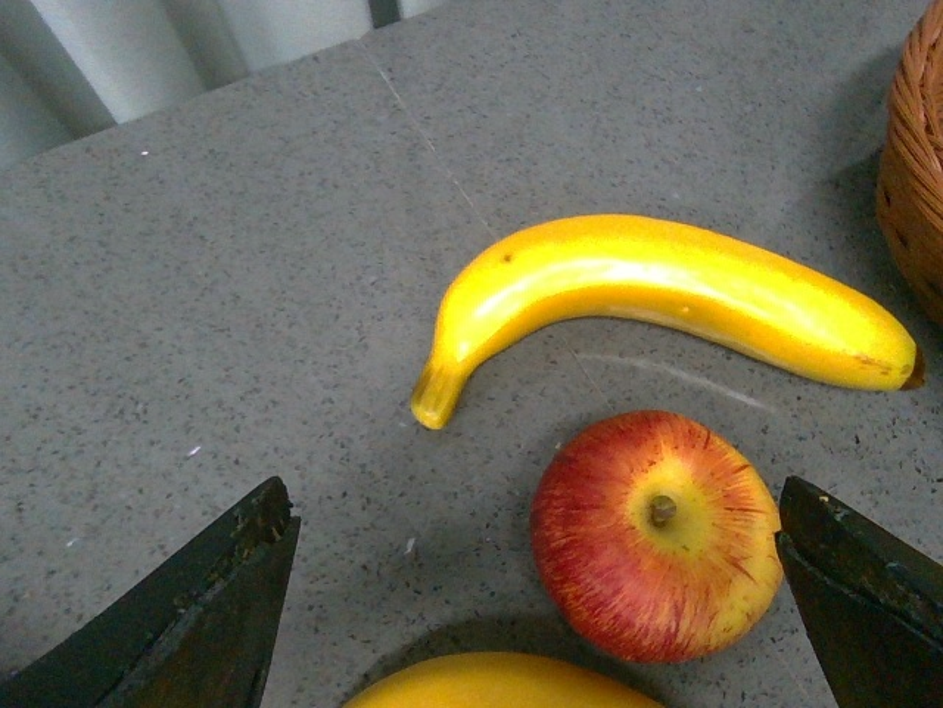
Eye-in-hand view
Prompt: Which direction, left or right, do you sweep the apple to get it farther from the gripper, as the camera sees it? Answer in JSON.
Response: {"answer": "right"}

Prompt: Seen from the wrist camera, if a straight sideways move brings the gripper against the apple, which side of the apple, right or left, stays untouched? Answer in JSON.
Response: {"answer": "right"}

